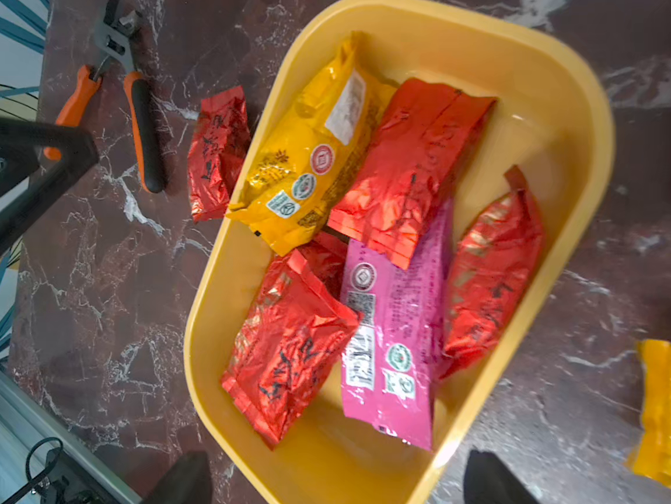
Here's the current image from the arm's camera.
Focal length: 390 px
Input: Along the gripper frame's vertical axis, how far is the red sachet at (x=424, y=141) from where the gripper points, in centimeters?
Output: 4.1 up
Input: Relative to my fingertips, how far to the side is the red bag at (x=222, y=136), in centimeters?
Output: 8.3 left
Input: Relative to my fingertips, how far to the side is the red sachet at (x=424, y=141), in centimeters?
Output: 4.5 right
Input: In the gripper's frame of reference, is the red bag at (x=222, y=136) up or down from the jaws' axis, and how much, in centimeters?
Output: 2.7 up
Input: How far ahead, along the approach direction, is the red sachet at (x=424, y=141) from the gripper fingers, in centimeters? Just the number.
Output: 14.5
